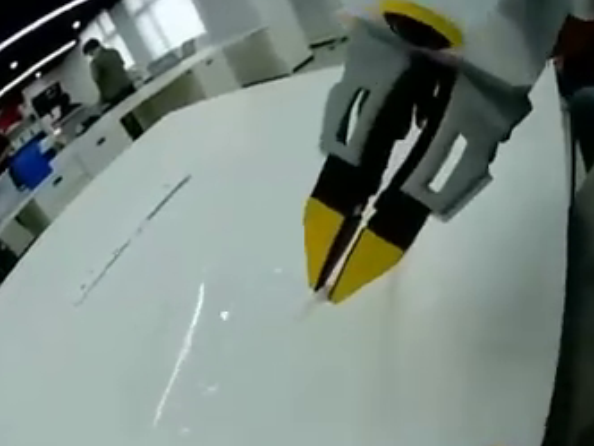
The camera sees the spot at pixel x=507, y=95 at a depth of 12.7 cm.
Comparing the spot at pixel x=535, y=368 with the spot at pixel x=133, y=102, the nearer to the camera is the spot at pixel x=535, y=368.
The spot at pixel x=108, y=149 lies at roughly 232.9 cm from the camera.
The spot at pixel x=110, y=224 appears at a camera distance of 67.9 cm.
The spot at pixel x=437, y=145 sits 15.0 cm from the camera.
From the lens, the spot at pixel x=330, y=219 is about 18.0 cm away.
The distance separating the spot at pixel x=437, y=145 and the spot at pixel x=110, y=224 is roughly 67.7 cm.
